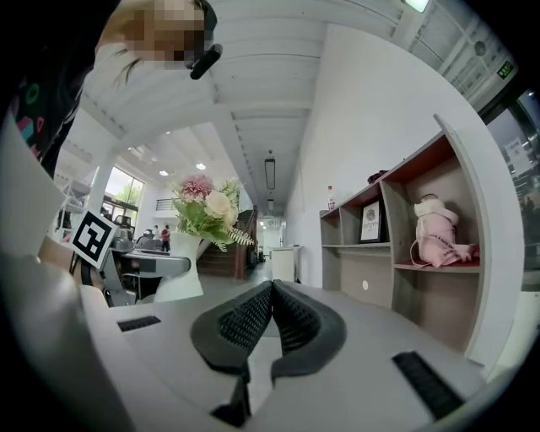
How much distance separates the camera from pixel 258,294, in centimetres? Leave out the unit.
8.3

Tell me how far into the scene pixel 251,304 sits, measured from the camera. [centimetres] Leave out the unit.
7.5

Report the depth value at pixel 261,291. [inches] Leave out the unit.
3.4

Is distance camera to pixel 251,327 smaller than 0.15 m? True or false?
True.

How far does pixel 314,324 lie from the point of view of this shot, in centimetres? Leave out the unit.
5.6

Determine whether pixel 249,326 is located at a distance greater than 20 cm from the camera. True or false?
False.

